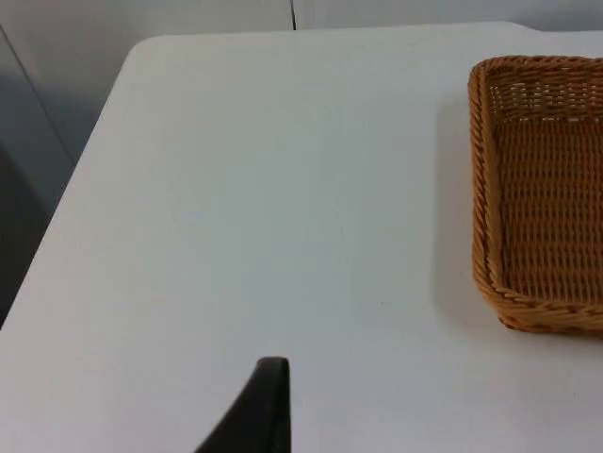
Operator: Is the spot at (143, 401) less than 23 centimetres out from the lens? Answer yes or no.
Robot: no
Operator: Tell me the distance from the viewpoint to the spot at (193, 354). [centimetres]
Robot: ~45.2 centimetres
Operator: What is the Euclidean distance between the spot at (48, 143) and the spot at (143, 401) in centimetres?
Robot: ~63.1 centimetres
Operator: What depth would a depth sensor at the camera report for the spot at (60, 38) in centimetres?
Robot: ~77.6 centimetres
